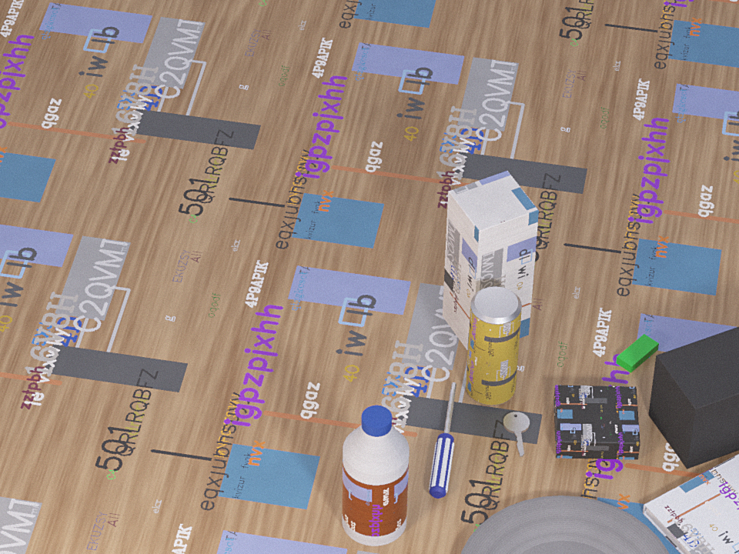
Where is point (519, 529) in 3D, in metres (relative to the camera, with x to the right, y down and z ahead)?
(0.152, 0.256, 2.833)

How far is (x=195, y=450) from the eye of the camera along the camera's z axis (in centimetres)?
291.6

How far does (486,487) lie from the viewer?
2886 millimetres

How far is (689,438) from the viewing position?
9.435ft

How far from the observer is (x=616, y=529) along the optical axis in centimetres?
283.3

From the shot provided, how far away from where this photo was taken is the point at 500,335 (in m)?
2.883

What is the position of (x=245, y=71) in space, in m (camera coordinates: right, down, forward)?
(-0.148, -0.244, 3.329)

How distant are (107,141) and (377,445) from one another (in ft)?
2.199

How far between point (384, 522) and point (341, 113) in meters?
0.647

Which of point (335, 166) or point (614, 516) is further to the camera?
point (335, 166)

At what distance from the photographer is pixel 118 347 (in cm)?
301.6

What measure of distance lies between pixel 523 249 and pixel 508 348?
10.9 centimetres

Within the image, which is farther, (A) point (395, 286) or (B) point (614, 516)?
(A) point (395, 286)

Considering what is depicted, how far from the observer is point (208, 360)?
9.857ft

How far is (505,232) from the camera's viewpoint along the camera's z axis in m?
2.899

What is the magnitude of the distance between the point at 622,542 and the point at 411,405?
28.4cm

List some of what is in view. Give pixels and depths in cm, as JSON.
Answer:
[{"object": "can", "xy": [493, 345], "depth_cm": 289.3}, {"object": "block", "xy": [637, 353], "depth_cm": 300.6}]
